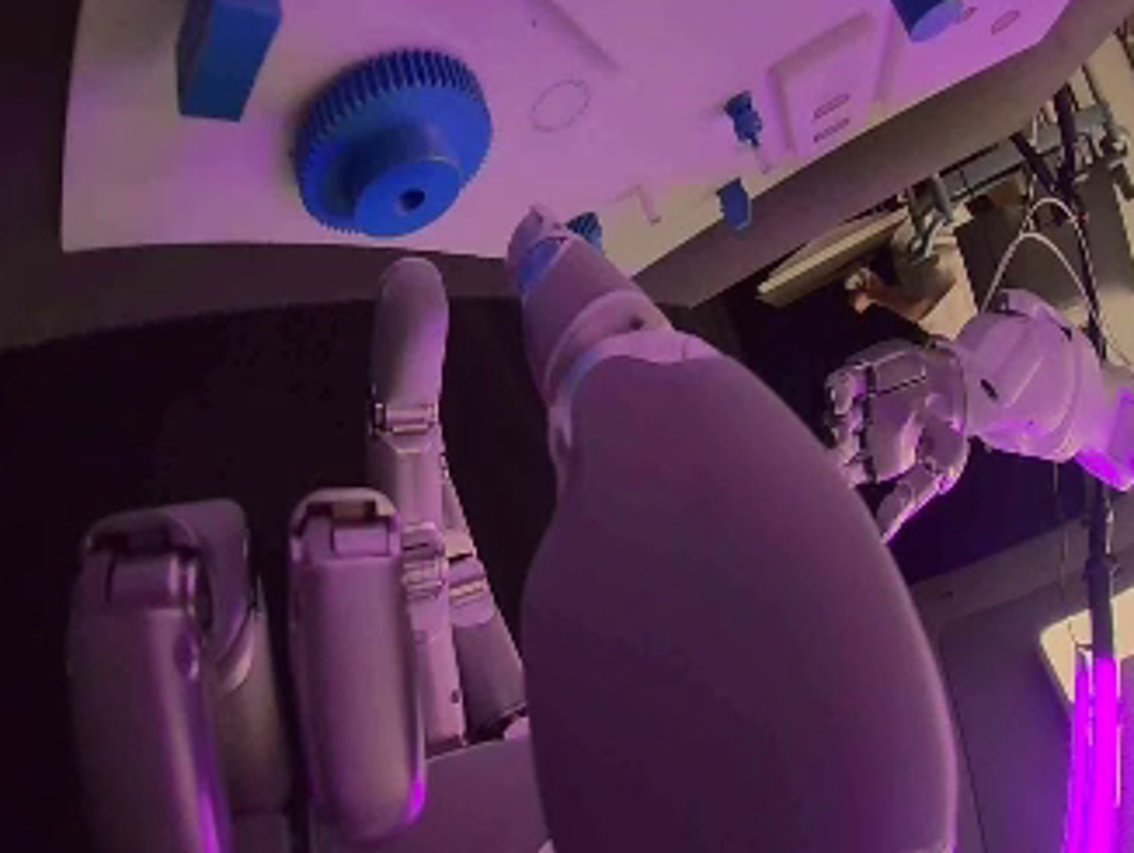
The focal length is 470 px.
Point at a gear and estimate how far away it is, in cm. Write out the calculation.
Location: (394, 141)
Edge pixels: (391, 53), (391, 238)
Span in the image = 238 - 53 = 185 px
True span ≈ 4.7 cm
Depth = focal length * true span / span in the image = 470 * 4.7 / 185 = 11.9 cm
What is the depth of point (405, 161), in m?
0.12
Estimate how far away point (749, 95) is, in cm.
18.5
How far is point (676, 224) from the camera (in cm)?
32.9
